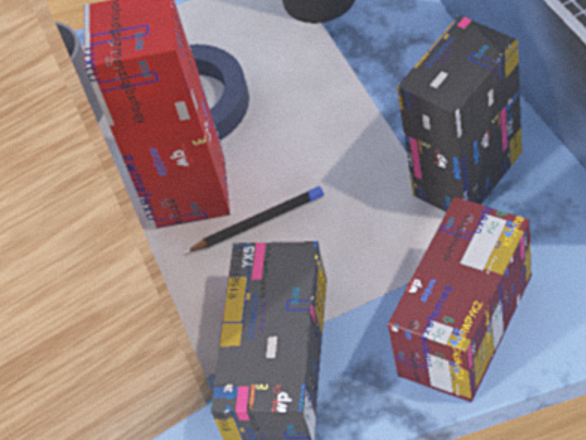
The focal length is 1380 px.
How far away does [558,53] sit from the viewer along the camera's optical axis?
1.09 m

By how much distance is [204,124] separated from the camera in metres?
1.17

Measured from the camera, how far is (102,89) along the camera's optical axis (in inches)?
43.38

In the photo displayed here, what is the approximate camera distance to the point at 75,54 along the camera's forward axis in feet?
4.18

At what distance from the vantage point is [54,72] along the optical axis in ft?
2.66

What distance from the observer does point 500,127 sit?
3.844ft

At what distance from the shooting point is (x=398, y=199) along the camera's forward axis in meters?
1.23

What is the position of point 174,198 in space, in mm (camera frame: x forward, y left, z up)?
(1221, 105, 19)

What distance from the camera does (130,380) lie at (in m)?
1.06

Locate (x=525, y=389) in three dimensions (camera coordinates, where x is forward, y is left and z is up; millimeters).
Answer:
(1100, -186, -135)

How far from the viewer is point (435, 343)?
41.24 inches

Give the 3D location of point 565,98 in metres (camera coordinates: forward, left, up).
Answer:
(1.146, -0.226, 0.101)
